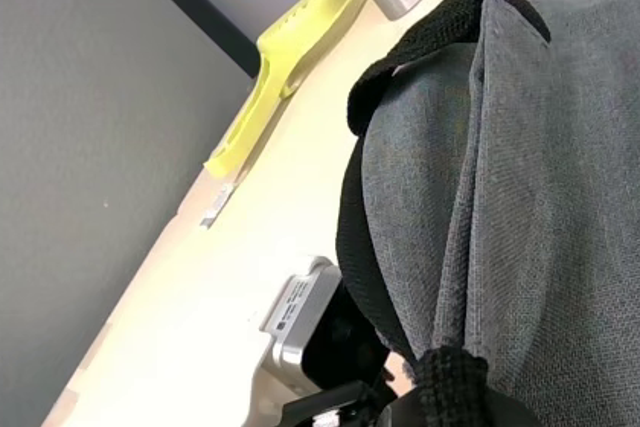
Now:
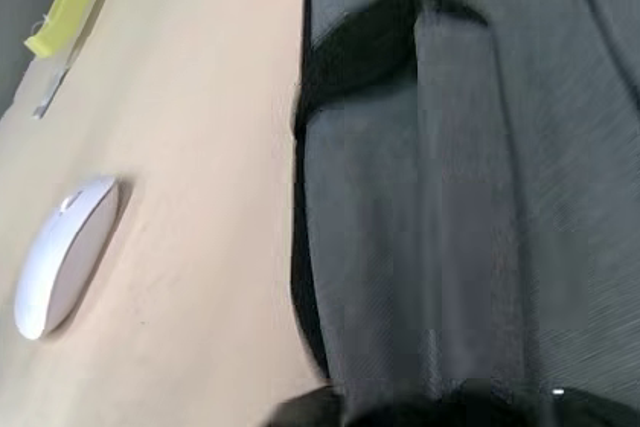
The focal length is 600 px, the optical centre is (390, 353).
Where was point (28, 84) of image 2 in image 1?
[195, 197]
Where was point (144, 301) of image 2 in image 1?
hidden
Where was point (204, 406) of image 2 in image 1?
out of view
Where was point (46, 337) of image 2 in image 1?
out of view
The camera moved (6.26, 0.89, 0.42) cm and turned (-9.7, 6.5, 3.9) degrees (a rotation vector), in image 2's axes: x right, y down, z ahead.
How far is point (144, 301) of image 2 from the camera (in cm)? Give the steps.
Same point in image 1: hidden, so can't triangulate
Depth ≈ 27.9 cm
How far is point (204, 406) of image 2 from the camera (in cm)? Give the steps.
Same point in image 1: out of view, so can't triangulate
Depth ≈ 21.8 cm
